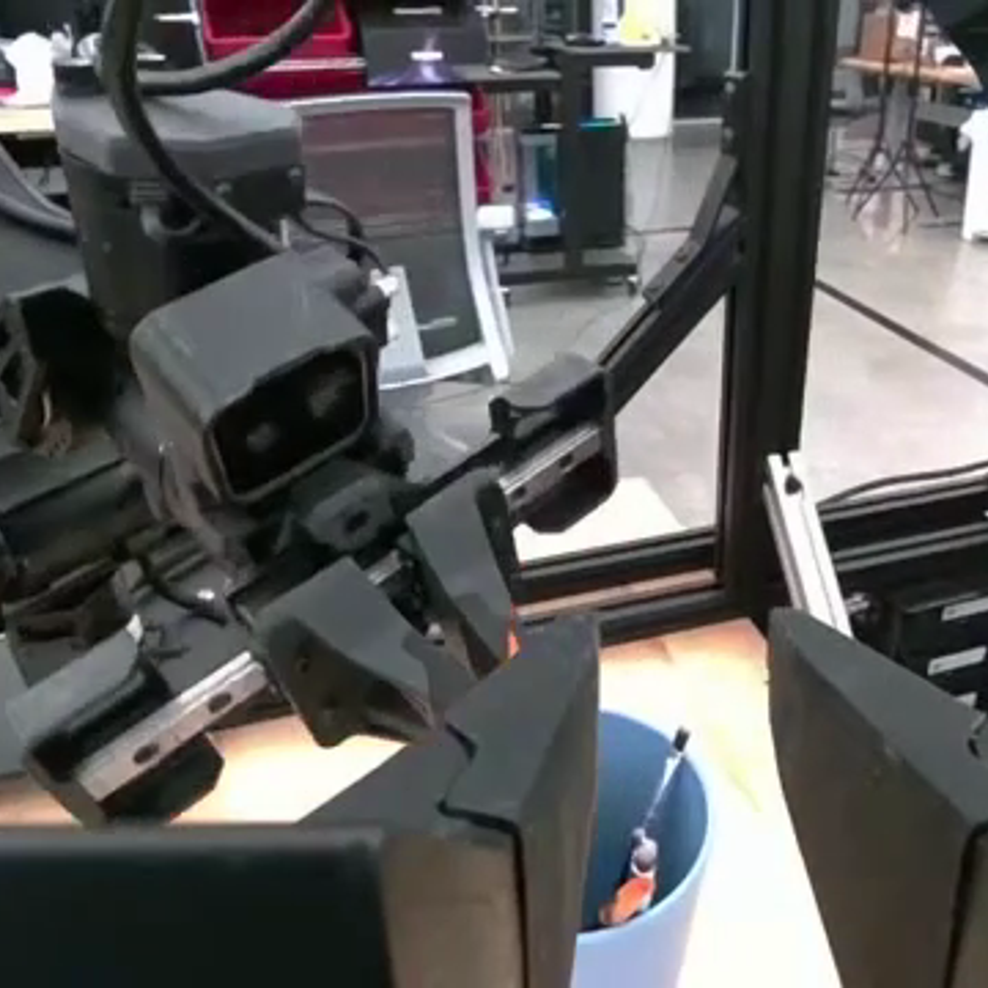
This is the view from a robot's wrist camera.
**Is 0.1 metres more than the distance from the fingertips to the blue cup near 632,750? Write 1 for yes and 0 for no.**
0

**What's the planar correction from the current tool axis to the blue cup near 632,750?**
left 0.002 metres; down 0.122 metres

